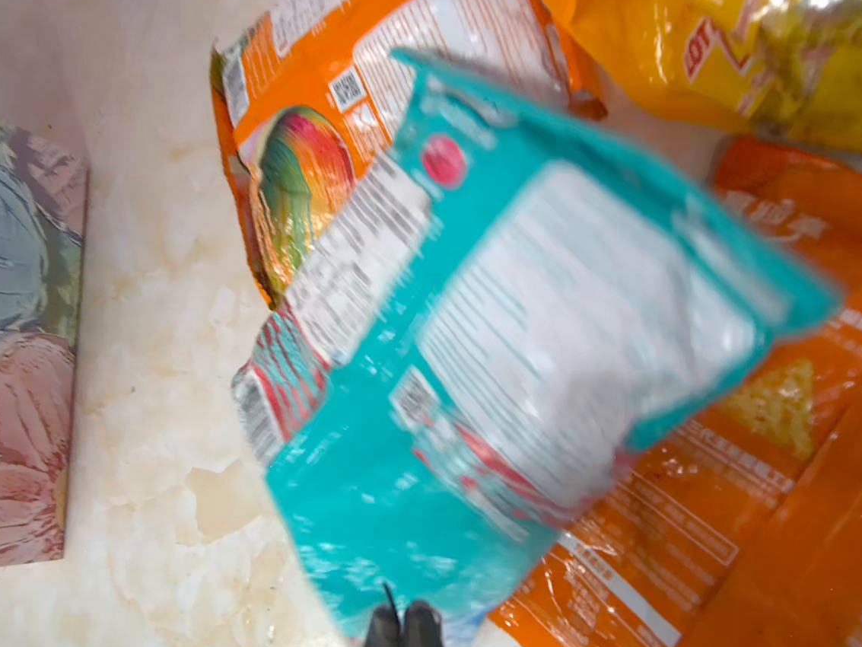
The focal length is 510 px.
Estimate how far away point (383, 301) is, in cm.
14.1
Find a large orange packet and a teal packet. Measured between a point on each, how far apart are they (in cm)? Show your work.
Large orange packet: pixel (860, 634), depth ≈ 10.5 cm
Teal packet: pixel (531, 298), depth ≈ 12.0 cm
Gap across the image ≈ 9.2 cm
Depth gap = 12.0 − 10.5 = 1.5 cm
Straight-line distance = √(gap across the image² + depth gap²) = √(9.2² + 1.5²) = 9.3 cm
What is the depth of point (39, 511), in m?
0.24
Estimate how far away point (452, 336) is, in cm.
12.9
